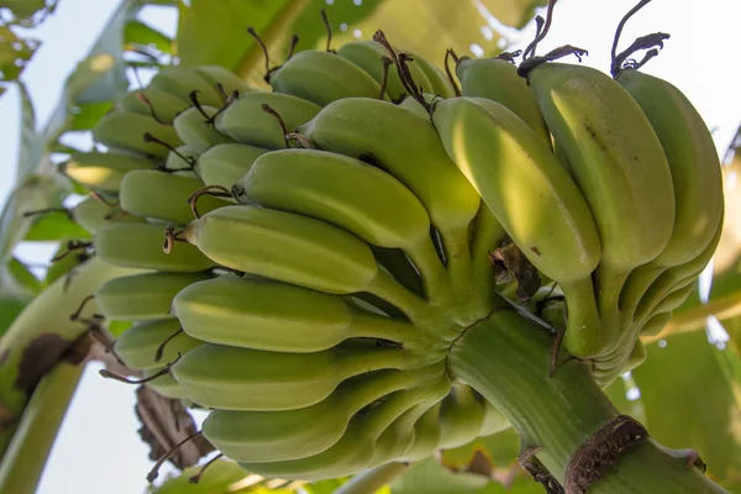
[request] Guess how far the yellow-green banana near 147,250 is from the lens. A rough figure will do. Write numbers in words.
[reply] sixty-four centimetres
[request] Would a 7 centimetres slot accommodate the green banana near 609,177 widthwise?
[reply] yep
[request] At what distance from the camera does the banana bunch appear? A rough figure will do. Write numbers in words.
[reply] fifty-two centimetres
